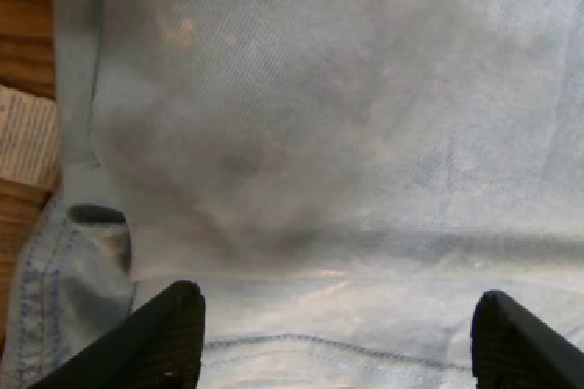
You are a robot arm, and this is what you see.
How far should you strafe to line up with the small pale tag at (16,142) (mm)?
left 87
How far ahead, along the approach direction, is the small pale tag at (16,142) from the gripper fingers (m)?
0.050
